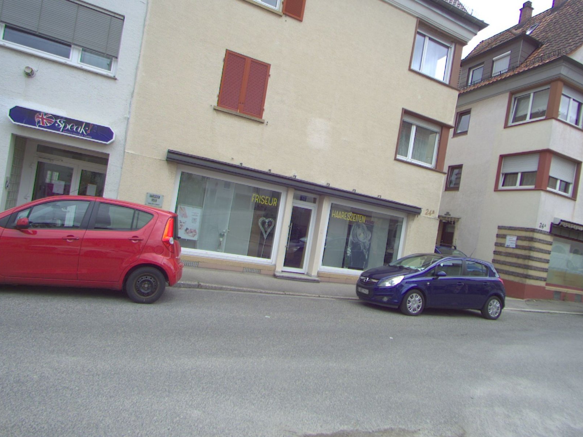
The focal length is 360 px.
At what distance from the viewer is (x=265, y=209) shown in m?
12.9

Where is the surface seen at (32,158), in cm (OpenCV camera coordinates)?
(-660, -148, 956)

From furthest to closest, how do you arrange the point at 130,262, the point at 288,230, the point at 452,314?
1. the point at 288,230
2. the point at 452,314
3. the point at 130,262

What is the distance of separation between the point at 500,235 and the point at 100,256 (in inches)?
629

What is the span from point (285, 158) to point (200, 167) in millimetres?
2435

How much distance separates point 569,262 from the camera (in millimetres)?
15468

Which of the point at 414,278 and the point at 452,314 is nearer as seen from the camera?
the point at 414,278

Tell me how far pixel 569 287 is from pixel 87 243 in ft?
61.1

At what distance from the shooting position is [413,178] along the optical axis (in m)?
12.1

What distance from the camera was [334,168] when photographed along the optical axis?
11002 mm

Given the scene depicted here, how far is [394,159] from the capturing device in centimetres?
1174

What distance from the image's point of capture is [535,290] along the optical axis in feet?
47.3

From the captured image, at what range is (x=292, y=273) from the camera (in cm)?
1103

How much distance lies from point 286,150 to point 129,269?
5933 millimetres

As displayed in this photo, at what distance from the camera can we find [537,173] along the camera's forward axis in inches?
581

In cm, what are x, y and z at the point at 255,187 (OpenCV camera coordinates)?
(-102, -86, 1035)

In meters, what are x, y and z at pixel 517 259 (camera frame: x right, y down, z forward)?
(9.66, 1.66, 14.85)

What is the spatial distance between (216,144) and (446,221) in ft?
45.6

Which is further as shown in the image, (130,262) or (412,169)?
(412,169)

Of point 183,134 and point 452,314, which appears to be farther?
point 183,134

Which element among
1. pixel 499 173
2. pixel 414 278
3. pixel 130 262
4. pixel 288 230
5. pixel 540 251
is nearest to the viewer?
pixel 130 262

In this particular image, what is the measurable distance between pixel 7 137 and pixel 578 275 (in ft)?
69.3

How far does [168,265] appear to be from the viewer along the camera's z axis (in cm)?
602
